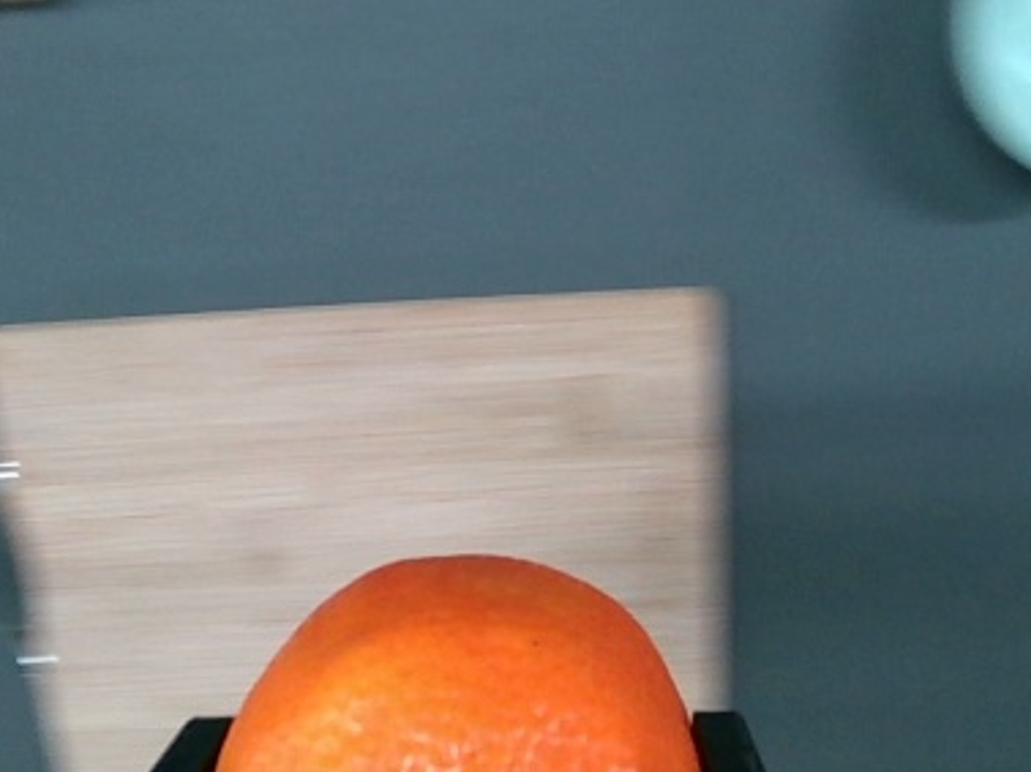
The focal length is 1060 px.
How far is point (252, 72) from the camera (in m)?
0.456
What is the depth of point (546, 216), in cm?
47.2
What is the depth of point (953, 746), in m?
0.541
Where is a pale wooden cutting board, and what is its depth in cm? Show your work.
Pixel: (219, 467)
Endpoints: (16, 560), (724, 515)
Size in the image = √((724 - 16)² + (560 - 515)²) = 709 px
Physical size ≈ 34.2 cm
Distance from the camera = focal length × physical size / size in the image = 1060 × 34.2 / 709 = 51.1 cm
